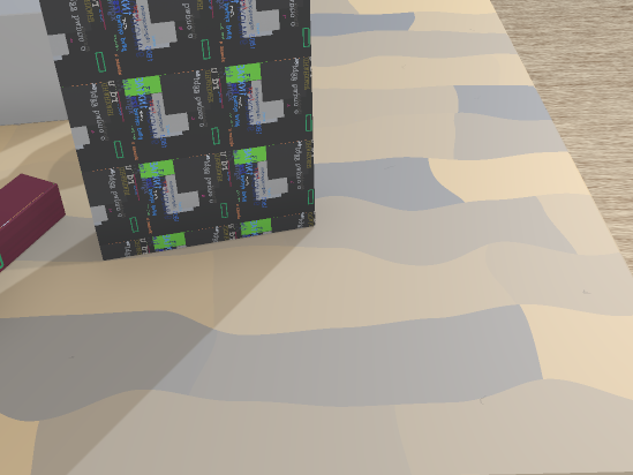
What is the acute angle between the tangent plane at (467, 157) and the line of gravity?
90°
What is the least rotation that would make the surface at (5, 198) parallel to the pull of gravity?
90°
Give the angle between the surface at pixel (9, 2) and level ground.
0°
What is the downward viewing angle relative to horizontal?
41°
